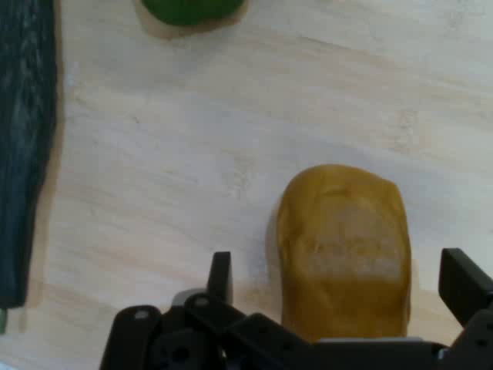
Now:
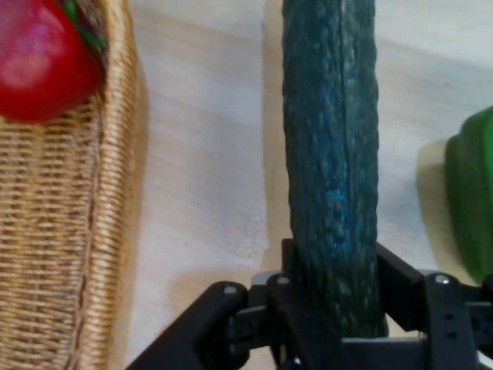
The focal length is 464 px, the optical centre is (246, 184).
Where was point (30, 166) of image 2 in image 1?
out of view
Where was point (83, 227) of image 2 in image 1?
out of view
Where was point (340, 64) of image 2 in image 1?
out of view
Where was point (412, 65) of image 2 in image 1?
out of view
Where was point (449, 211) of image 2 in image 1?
out of view
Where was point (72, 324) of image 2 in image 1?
out of view
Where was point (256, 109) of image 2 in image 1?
out of view
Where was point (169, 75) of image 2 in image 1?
out of view
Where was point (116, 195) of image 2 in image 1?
out of view
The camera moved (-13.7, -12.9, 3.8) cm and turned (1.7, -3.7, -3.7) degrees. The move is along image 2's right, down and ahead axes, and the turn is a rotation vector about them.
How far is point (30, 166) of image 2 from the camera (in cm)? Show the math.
In image 1: out of view, so can't triangulate
Estimated depth ≈ 27.8 cm
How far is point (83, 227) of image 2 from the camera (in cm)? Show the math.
In image 1: out of view, so can't triangulate
Estimated depth ≈ 26.4 cm
